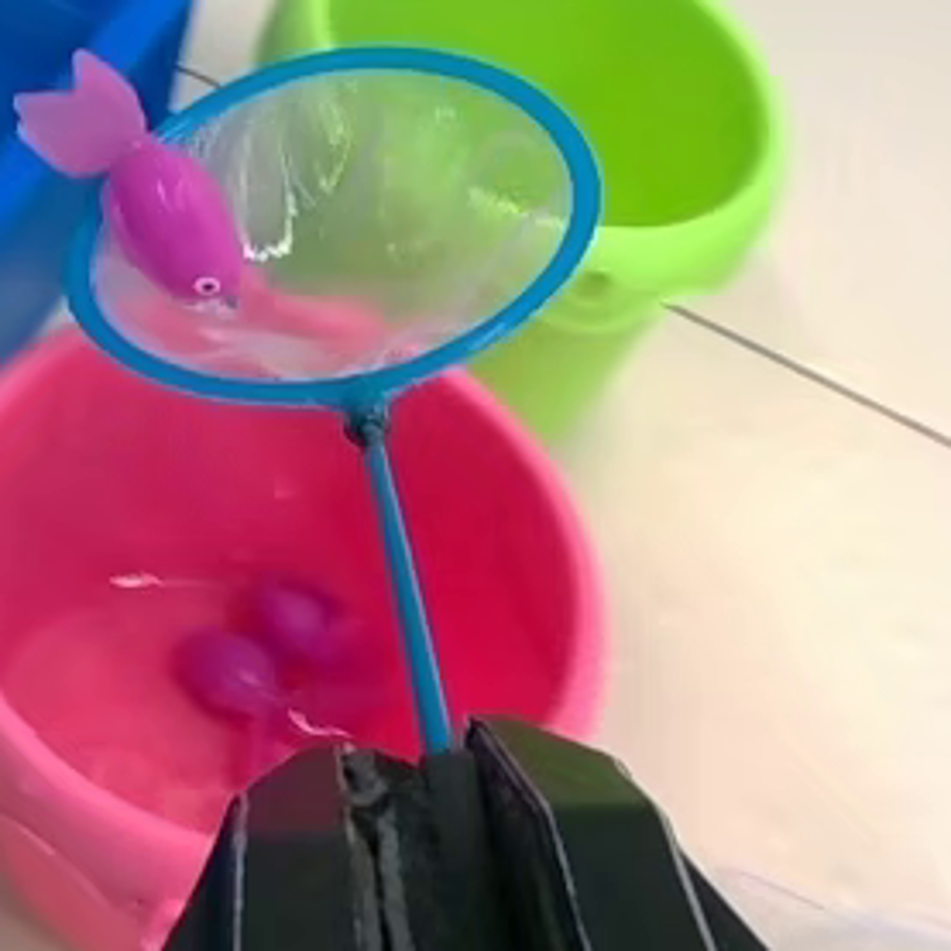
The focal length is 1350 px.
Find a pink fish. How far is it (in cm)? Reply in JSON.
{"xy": [166, 207], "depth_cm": 19.8}
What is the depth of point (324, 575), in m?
0.280
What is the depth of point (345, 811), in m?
0.075
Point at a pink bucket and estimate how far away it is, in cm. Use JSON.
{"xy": [128, 568], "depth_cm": 28.0}
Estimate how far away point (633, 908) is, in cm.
6.6
